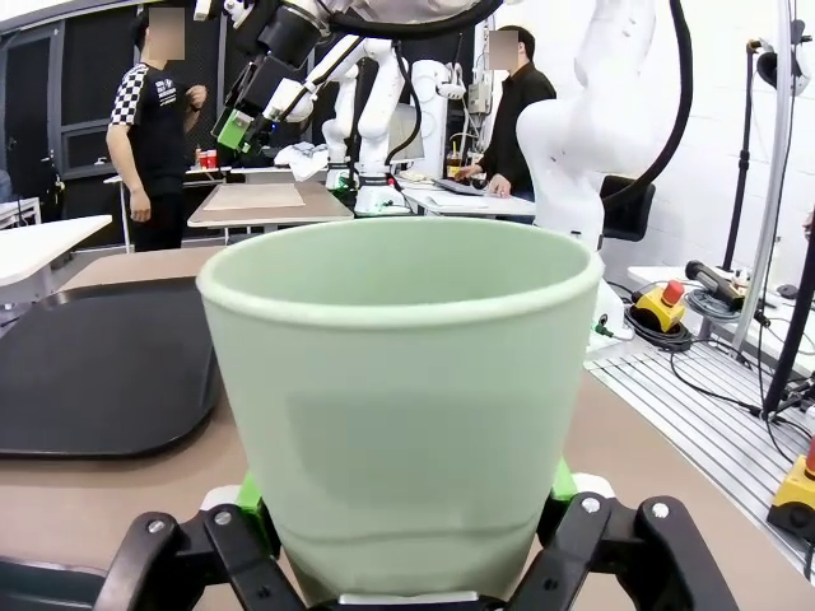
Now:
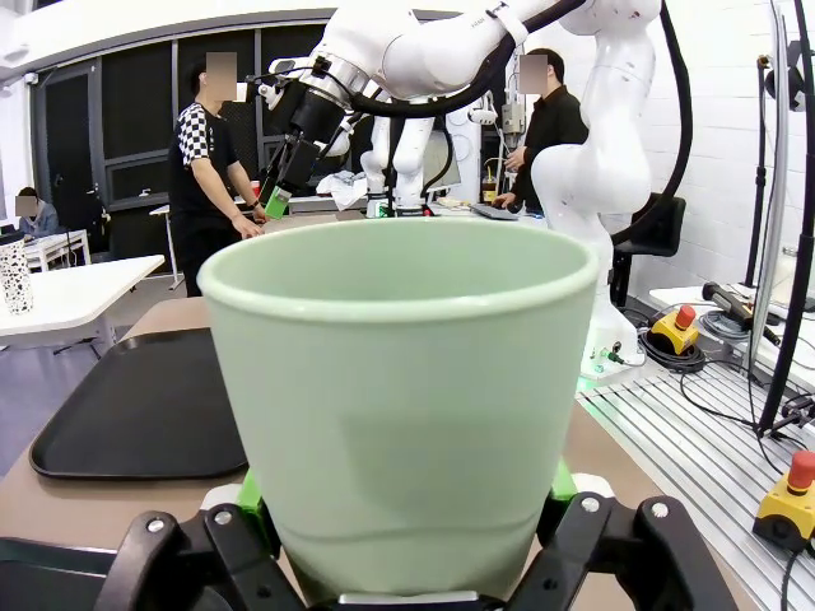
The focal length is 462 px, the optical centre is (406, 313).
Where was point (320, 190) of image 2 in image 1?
[278, 161]
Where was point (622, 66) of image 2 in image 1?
[622, 21]
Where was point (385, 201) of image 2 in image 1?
[346, 172]
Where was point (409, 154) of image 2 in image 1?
[375, 119]
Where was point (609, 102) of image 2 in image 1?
[608, 56]
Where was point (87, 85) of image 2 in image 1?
[49, 49]
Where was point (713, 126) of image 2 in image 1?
hidden
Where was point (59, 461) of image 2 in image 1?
out of view
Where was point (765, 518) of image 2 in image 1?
[783, 506]
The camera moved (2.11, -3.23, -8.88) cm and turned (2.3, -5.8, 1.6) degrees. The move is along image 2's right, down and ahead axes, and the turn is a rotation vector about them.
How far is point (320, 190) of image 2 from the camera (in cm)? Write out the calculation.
Same point in image 1: (278, 161)
Lens distortion: too large to triangulate
Depth ≈ 385.2 cm
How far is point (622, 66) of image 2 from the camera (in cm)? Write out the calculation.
Same point in image 1: (622, 21)
Lens distortion: too large to triangulate
Depth ≈ 63.9 cm
